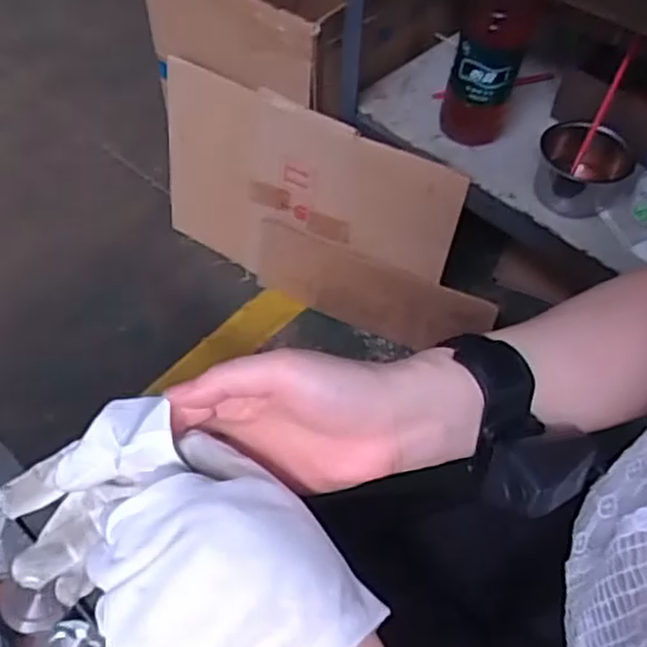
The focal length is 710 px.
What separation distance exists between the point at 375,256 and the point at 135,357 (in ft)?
1.661

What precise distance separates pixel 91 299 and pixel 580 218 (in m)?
0.900

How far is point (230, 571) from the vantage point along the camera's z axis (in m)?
0.295

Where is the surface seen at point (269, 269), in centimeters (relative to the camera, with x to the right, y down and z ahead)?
(-10.5, -10.6, 137.8)

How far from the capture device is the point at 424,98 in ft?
3.898

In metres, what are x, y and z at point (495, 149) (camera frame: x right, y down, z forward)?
(0.269, -0.272, 1.103)

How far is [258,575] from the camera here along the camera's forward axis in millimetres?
296

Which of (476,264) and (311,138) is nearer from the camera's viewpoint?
(311,138)

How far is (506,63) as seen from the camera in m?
0.982

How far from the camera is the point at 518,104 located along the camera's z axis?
1.134m

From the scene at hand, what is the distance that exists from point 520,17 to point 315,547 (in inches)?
33.90

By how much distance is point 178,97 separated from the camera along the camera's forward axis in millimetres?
1309

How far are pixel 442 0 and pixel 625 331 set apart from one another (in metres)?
0.999

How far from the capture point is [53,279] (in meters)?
1.365

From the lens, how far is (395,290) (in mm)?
1258

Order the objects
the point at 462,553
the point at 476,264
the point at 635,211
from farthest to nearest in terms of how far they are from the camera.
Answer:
the point at 476,264
the point at 635,211
the point at 462,553

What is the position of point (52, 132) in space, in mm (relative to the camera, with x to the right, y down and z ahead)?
(-618, -436, 1614)

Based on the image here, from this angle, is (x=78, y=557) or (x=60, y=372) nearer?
(x=78, y=557)

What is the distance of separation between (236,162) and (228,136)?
0.048 meters

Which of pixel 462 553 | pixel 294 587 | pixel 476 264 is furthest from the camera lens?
pixel 476 264

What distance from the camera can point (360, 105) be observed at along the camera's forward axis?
1150 mm

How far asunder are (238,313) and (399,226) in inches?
14.93
